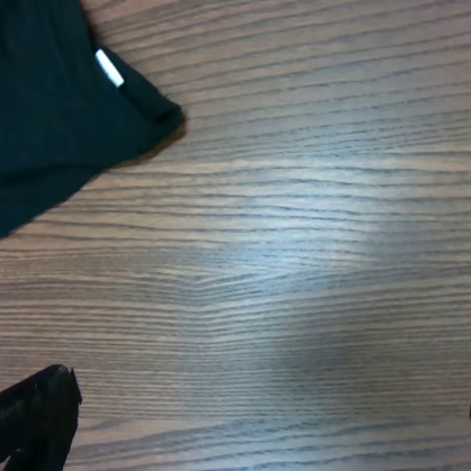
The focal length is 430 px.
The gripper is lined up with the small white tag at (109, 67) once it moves 0.110 m to the left and 0.055 m up.
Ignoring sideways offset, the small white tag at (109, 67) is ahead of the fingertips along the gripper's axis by 0.224 m.
